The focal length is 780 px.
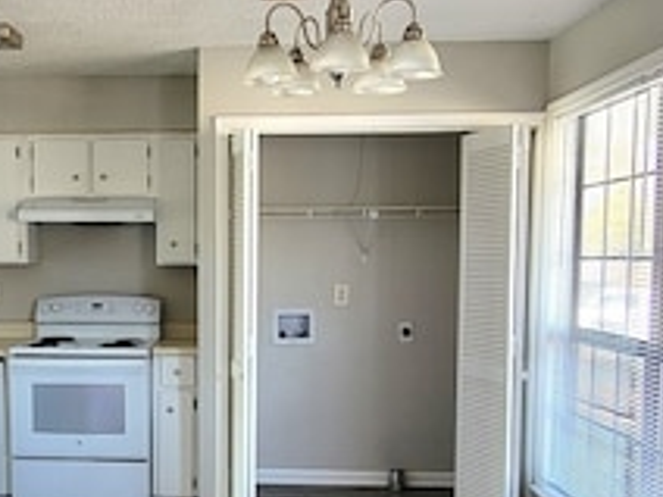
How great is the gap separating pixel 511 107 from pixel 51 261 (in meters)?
2.53

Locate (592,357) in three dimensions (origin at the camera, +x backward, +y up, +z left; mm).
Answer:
(-3342, -442, -990)

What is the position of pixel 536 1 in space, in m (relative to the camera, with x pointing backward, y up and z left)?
(-3.22, 0.92, -0.73)

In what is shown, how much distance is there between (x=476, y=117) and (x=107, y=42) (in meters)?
1.69

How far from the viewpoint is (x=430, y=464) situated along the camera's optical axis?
15.1 feet

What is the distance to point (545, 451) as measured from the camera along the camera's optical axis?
146 inches

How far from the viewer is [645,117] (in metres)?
3.01

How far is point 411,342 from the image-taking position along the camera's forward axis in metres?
4.57

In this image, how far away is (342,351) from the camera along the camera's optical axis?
14.9 feet

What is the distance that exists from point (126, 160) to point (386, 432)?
2121mm

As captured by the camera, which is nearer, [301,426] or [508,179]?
[508,179]

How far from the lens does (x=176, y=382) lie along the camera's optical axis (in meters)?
3.87

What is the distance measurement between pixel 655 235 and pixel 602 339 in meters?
0.54

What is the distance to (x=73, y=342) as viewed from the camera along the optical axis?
13.4ft

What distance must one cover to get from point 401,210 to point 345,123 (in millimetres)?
943

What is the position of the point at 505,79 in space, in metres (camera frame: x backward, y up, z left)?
(-3.80, 0.75, -0.73)

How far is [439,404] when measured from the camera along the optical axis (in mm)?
4599

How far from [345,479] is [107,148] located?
231cm

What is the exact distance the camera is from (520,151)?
3679 millimetres

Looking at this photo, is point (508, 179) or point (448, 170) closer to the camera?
point (508, 179)

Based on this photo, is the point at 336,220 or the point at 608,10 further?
the point at 336,220
